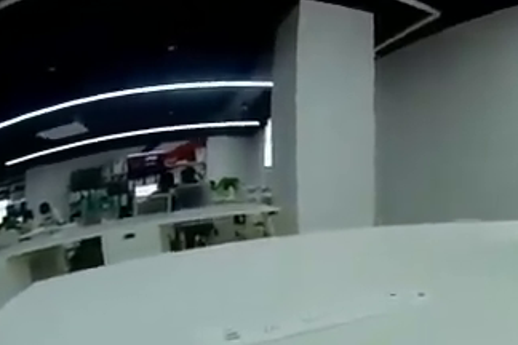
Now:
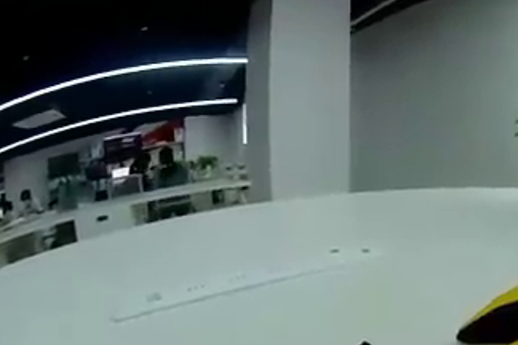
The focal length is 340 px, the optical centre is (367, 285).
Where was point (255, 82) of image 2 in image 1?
[280, 106]
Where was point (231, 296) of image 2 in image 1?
[309, 337]
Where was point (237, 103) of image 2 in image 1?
[259, 125]
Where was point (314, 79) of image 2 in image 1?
[339, 106]
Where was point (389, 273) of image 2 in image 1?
[447, 318]
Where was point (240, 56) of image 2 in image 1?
[265, 80]
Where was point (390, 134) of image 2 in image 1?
[412, 162]
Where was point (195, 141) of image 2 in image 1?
[217, 161]
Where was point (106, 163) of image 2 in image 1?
[128, 179]
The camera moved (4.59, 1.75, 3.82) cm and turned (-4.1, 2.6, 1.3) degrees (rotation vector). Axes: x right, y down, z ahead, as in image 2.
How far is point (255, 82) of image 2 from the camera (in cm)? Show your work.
Match in image 1: (280, 106)
Lens distortion: too large to triangulate
Estimated depth ≈ 231.1 cm
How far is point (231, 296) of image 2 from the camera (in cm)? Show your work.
Match in image 1: (309, 337)
Lens distortion: too large to triangulate
Estimated depth ≈ 25.7 cm
